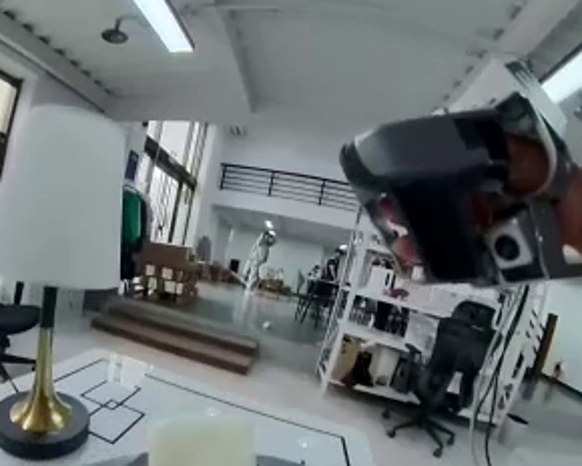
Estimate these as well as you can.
Q: Based on this photo, what's the distance between pixel (169,336) and pixel (392,95)? Use metres.
A: Around 3.30 m
Q: Based on this photo, what's the distance between pixel (147,49) and pixel (169,171)? Use metres.
A: Around 2.74 m
Q: Based on this photo, what's the distance between pixel (231,346) and pixel (366,53)? Use metres.
A: Around 2.94 m
Q: What's the range from the camera to pixel (430,340)? Use metres.
A: Around 2.67 m
Q: Which sits closer to the camera, pixel (392,95) or pixel (169,171), in this frame?
A: Pixel (392,95)
Q: Can you tell me whether pixel (366,53) or pixel (231,346) is closer to the camera?
A: Pixel (366,53)
Q: please estimate depth for pixel (169,336)
Use metres.
A: Around 2.85 m
